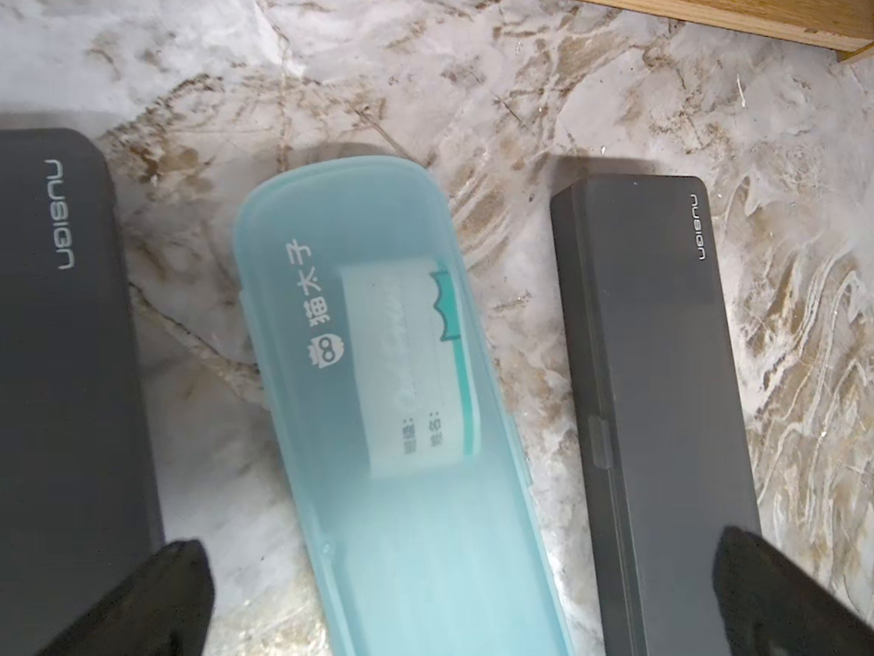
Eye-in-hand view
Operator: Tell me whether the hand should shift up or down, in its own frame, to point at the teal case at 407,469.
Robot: In the gripper frame, the vertical direction toward the teal case at 407,469 is down.
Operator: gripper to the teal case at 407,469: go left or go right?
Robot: Relative to my fingers, the teal case at 407,469 is on my left.
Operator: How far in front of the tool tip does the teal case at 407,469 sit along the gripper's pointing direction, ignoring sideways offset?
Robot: Moving straight along its axis, the tool tip reaches the level of the teal case at 407,469 after 0.060 meters.
